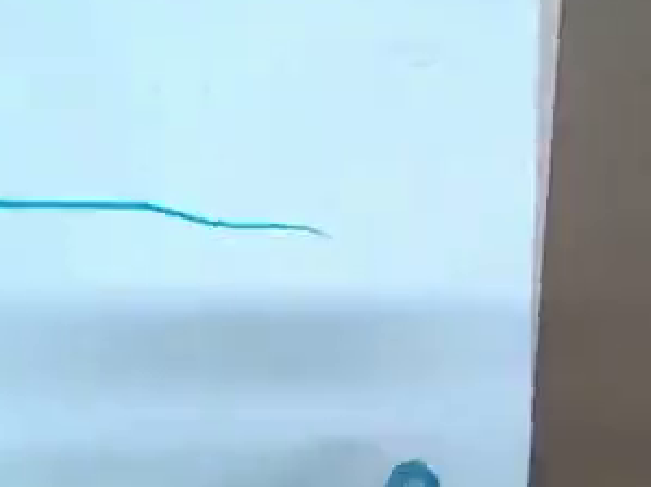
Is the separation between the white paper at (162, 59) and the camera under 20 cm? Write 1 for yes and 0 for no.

0

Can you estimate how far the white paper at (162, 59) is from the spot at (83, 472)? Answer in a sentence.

The actual distance between the spot at (83, 472) and the white paper at (162, 59) is close to 15.1 cm.

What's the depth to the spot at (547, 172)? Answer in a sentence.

Judging by eye, the spot at (547, 172) is 31.2 cm from the camera.

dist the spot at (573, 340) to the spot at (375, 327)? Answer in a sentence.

The segment joining the spot at (573, 340) and the spot at (375, 327) has a length of 7.9 cm.

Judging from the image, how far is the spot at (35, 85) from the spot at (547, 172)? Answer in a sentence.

distance from the spot at (35, 85) to the spot at (547, 172) is roughly 18.0 cm

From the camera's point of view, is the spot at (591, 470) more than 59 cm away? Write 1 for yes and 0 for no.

0

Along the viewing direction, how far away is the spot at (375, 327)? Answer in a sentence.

The spot at (375, 327) lies at roughly 31.4 cm from the camera.

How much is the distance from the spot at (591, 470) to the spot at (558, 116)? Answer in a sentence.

As the crow flies, the spot at (591, 470) to the spot at (558, 116) is 14.3 cm.

